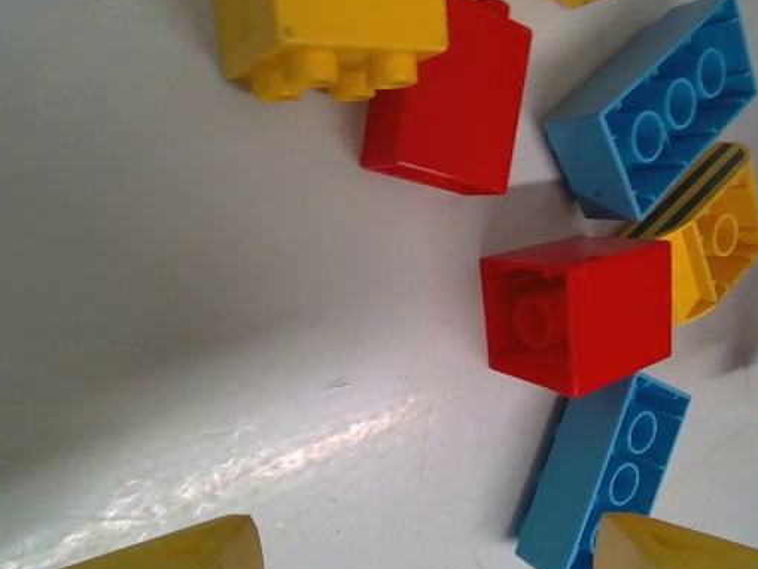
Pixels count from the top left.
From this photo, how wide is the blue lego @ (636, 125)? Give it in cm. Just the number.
3.6
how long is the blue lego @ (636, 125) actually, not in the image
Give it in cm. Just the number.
6.6
